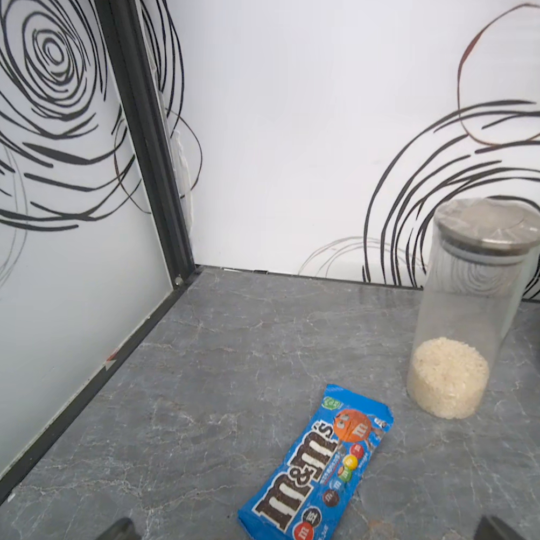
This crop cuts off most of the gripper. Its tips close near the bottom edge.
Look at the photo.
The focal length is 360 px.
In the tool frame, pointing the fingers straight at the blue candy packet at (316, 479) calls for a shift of 0.7 centimetres to the right and 12.1 centimetres down.
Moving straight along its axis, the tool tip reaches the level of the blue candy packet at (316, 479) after 11.5 centimetres.
